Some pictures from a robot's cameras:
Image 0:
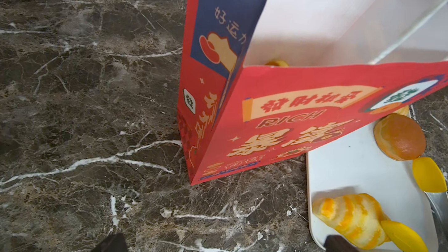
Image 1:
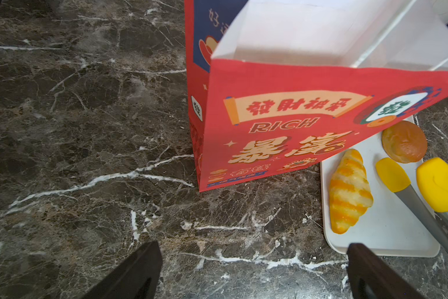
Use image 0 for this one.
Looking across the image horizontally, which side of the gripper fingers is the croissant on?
right
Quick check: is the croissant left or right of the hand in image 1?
right
